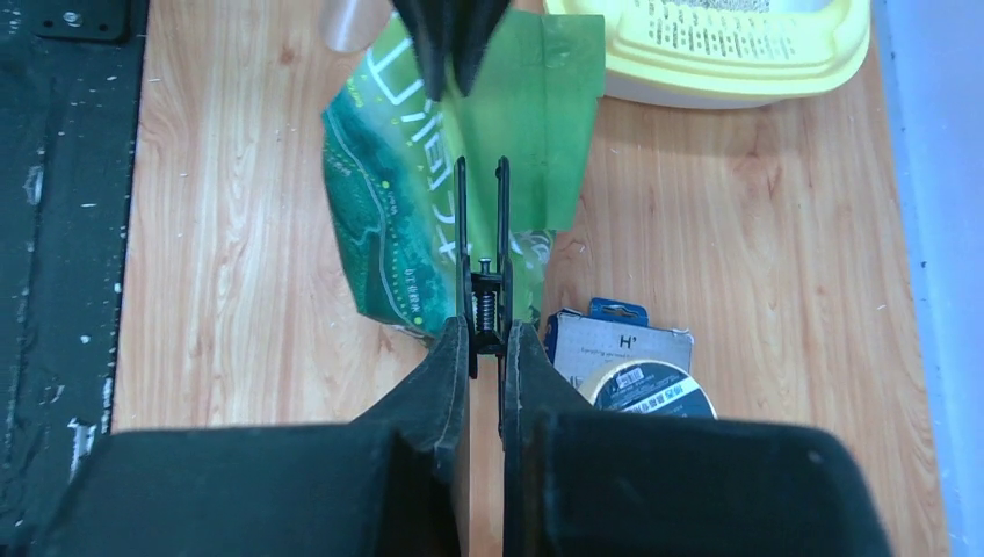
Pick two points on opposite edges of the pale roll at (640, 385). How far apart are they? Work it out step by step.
Actual size: about 8.5 cm
Endpoints: (584, 382), (702, 390)
Size in pixels = sqrt((702 - 584)^2 + (390 - 382)^2) = 118 px
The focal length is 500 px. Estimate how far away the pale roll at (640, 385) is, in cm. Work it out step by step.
Depth = focal length * actual size / size in pixels = 500 * 8.5 / 118 = 36.0 cm
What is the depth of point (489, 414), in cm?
41.2
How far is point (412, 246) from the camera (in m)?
0.296
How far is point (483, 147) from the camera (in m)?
0.255
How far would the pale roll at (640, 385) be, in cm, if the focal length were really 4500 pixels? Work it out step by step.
Depth = focal length * actual size / size in pixels = 4500 * 8.5 / 118 = 324.2 cm
